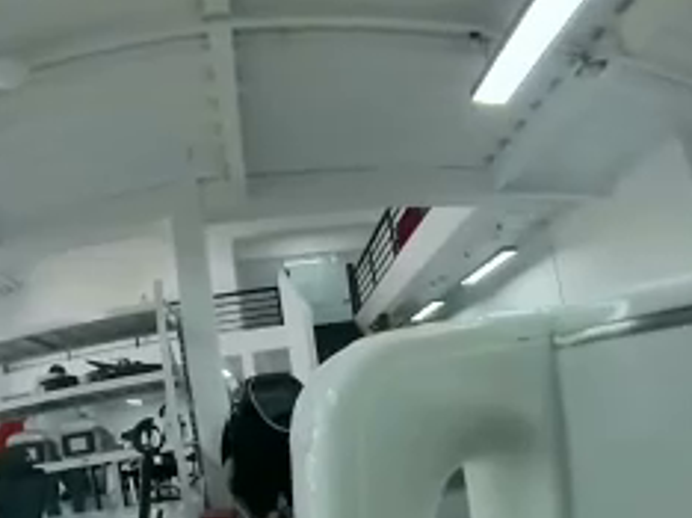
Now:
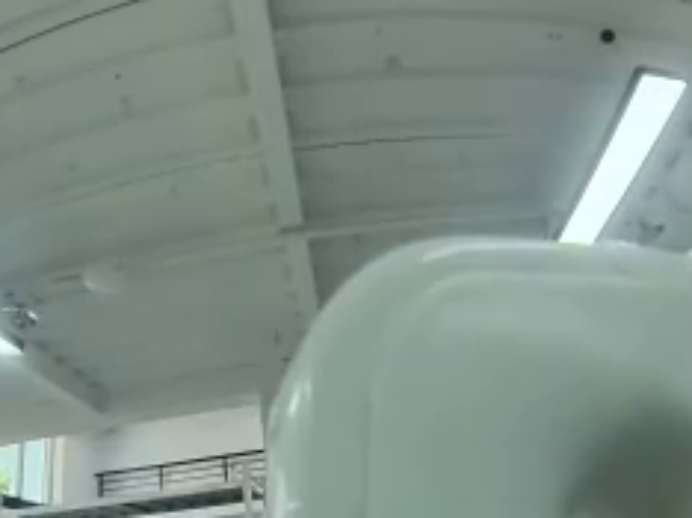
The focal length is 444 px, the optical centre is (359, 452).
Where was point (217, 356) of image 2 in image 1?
[127, 176]
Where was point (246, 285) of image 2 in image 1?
[163, 89]
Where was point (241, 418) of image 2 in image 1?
[152, 248]
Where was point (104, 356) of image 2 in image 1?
[3, 178]
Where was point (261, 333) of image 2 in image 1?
[176, 147]
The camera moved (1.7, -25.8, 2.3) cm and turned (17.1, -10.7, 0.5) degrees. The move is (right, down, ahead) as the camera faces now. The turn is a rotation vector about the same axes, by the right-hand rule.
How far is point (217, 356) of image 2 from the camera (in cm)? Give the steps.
Same point in image 1: (127, 176)
Lens distortion: too large to triangulate
Depth ≈ 294.5 cm
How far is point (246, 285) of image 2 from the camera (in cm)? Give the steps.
Same point in image 1: (163, 89)
Lens distortion: too large to triangulate
Depth ≈ 229.0 cm
